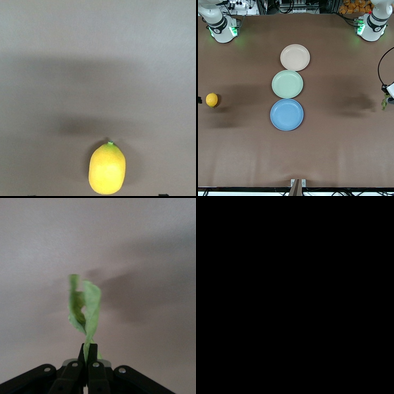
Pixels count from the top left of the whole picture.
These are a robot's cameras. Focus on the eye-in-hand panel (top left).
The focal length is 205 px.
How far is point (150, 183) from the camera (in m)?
0.38
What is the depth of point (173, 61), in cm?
30.6
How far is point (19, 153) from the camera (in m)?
0.38
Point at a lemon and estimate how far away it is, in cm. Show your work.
Location: (107, 168)
Endpoints: (107, 142), (107, 194)
Size in pixels = 194 - 142 = 52 px
Physical size ≈ 8.4 cm
Depth = focal length · physical size / size in pixels = 205 · 8.4 / 52 = 33.1 cm
